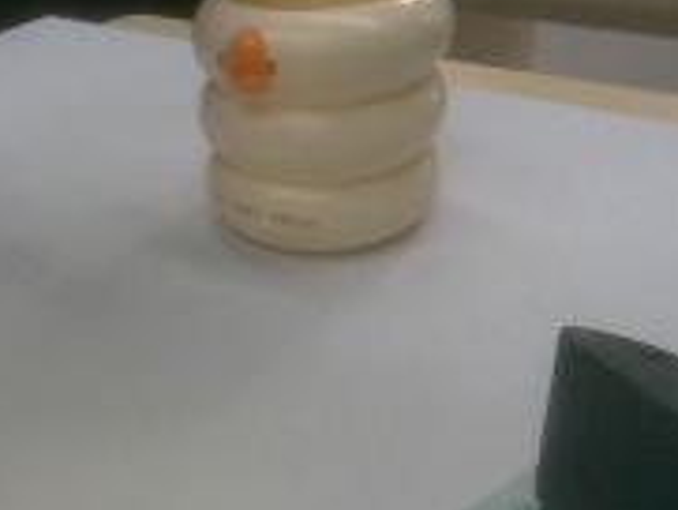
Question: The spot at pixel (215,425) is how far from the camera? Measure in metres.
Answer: 0.258 m

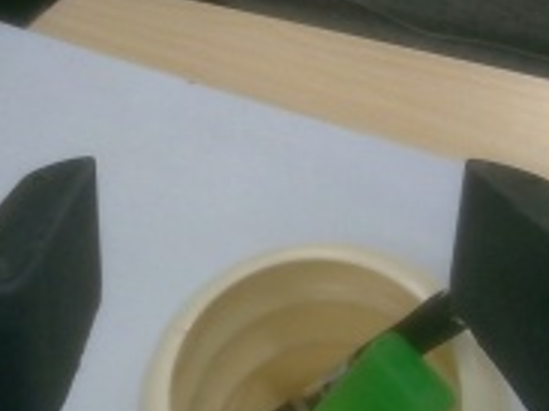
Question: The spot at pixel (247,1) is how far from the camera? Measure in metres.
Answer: 1.798 m

